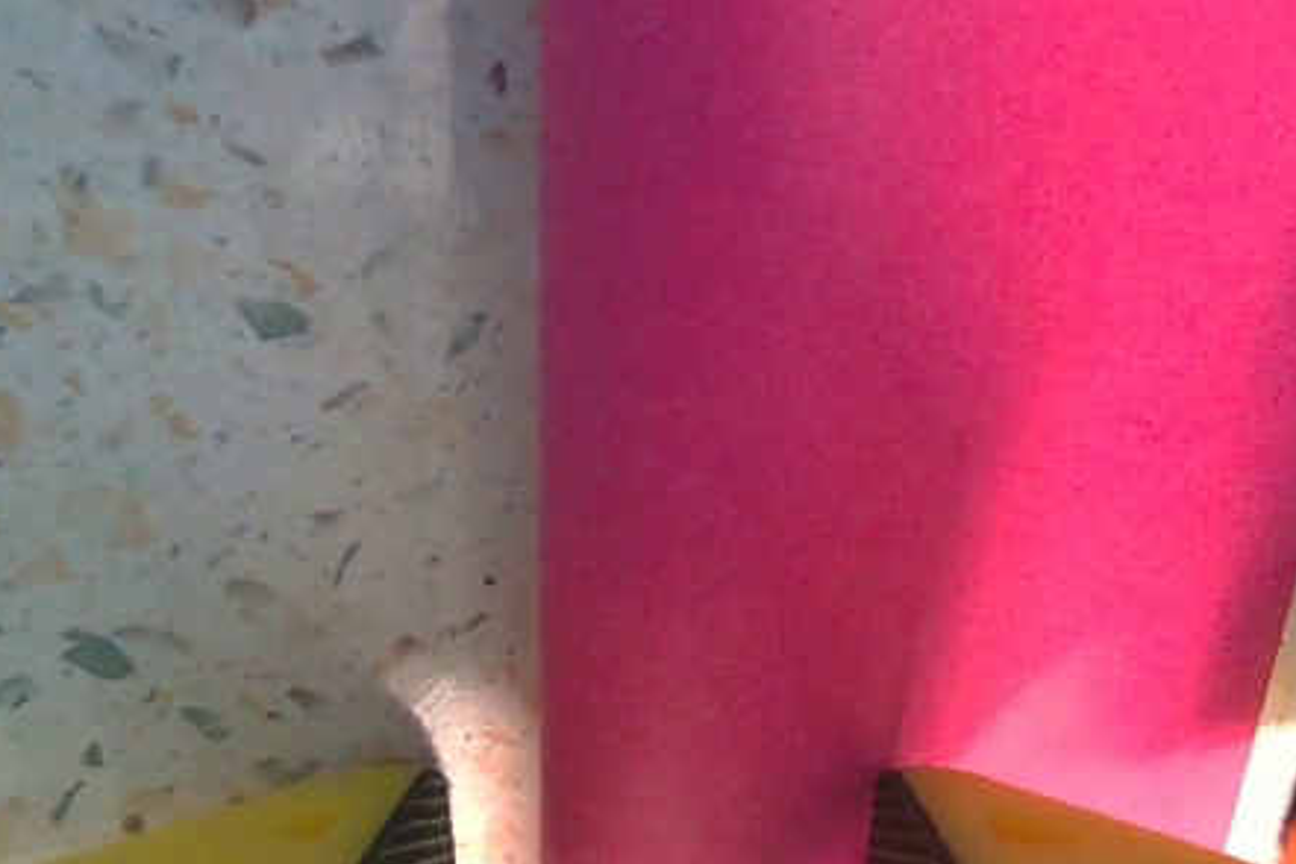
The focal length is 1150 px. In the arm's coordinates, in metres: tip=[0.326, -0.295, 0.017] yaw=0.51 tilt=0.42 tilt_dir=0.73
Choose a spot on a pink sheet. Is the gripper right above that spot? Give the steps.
Pink sheet: at (991, 30)
Where the gripper would land: (652, 805)
Gap right in the image ≈ 0.026 m
Gap up in the image ≈ 0.060 m
Image right, in the arm's axes = (cos(yaw), sin(yaw)) = (cos(0.51), sin(0.51)) = (0.873, 0.488)
Image up, in the arm's axes = (-sin(yaw), cos(yaw)) = (-0.488, 0.873)
Move = gap right × image right + gap up × image up = 0.026 × (0.873, 0.488) + 0.060 × (-0.488, 0.873) = (-0.007, 0.065) m
New position = tip + move = (0.326, -0.295) + (-0.007, 0.065) = (0.319, -0.230) m
Distance to move = √((-0.007)² + 0.065²) = 0.065 m
Lined up (within 0.02 m)? 0.065 ≥ 0.02, so no
